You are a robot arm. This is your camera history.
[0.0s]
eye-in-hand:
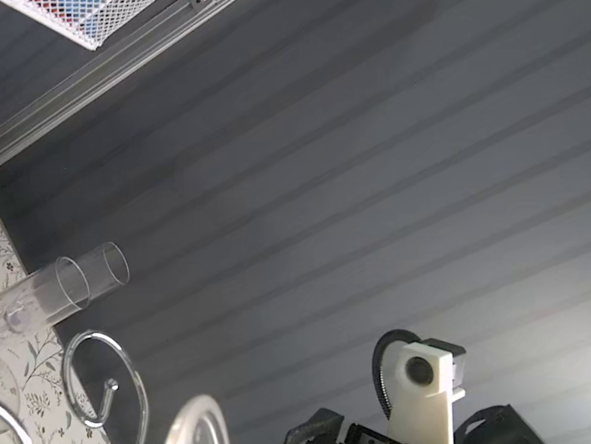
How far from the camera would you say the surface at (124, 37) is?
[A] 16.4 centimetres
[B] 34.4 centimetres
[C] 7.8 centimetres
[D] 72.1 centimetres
[D]

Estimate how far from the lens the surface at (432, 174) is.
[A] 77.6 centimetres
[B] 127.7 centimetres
[A]

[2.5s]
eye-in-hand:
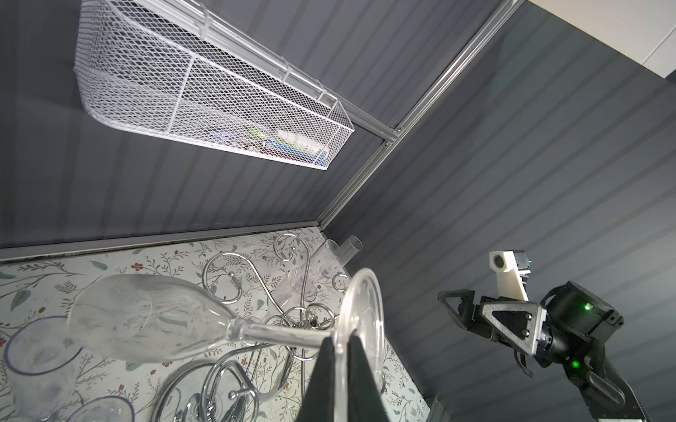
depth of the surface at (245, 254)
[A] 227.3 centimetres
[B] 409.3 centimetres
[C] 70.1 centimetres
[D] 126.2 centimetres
[C]

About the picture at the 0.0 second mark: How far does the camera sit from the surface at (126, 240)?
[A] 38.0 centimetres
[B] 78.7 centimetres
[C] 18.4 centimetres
[B]

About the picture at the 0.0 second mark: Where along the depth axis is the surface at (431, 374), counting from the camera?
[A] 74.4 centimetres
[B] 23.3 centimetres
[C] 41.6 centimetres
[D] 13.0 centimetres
[C]

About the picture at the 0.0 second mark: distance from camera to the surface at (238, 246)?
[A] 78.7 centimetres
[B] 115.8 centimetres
[A]

